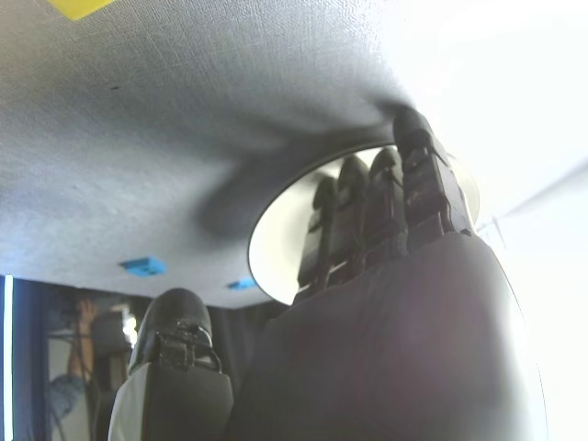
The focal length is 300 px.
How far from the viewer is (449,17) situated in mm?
109

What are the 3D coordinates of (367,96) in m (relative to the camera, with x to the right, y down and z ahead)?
(0.024, -0.062, 0.136)

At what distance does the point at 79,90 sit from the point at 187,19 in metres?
0.047

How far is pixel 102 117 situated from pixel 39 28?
0.037m

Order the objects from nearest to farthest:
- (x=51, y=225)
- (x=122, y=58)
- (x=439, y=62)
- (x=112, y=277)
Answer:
1. (x=122, y=58)
2. (x=439, y=62)
3. (x=51, y=225)
4. (x=112, y=277)

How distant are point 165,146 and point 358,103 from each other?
91 millimetres

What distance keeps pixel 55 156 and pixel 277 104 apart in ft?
0.324

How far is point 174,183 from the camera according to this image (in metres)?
0.169

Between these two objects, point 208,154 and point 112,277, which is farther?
point 112,277

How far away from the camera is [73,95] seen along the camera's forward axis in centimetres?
10.3

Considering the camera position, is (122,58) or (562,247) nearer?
(122,58)

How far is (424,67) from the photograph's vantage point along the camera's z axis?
12.9cm

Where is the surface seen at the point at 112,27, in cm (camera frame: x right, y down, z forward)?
(-5.8, -6.0, 8.5)

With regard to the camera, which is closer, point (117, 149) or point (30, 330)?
point (117, 149)

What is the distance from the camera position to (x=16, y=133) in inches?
4.41

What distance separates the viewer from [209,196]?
192mm

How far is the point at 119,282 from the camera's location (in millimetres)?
334

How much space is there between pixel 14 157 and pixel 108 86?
6.2cm

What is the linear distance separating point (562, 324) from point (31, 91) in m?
0.675

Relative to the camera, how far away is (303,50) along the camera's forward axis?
107 mm

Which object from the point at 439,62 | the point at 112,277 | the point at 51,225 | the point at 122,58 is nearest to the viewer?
the point at 122,58

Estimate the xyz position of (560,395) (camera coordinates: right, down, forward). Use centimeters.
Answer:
(43.3, 28.3, 52.1)

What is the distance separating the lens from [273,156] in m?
0.165
